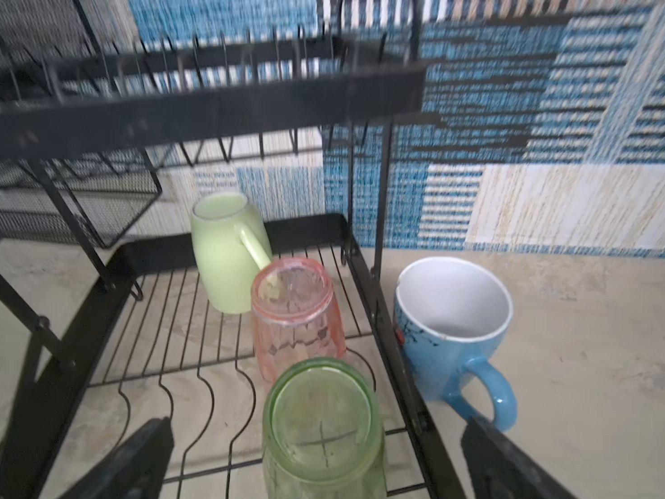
(1) How big is the gap between the gripper tips and the light blue mug @ <454, 302>?
a. 348 mm b. 211 mm
Solution: b.
(2) Compute the lateral displacement of the pale green mug @ <229, 235> from the center of the fingertips.
a. right: 84 mm b. left: 84 mm
Solution: b.
(3) The pale green mug @ <229, 235>: how far in front of the fingers, along the direction the hand points?
a. 422 mm b. 207 mm c. 296 mm
Solution: b.
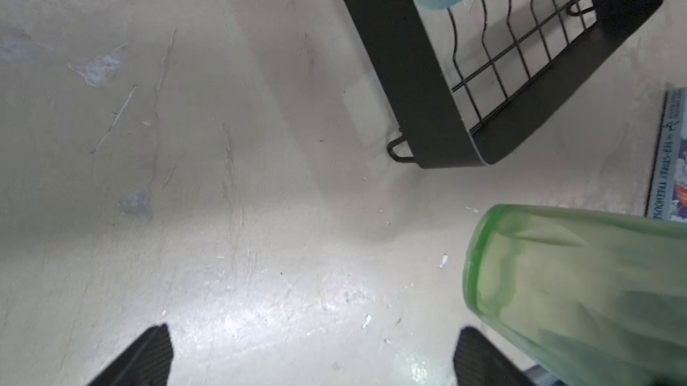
(4) How big is the gap between the gripper tips and the rack @ <471, 102>?
a. 693 mm b. 251 mm c. 151 mm d. 417 mm
Solution: b.
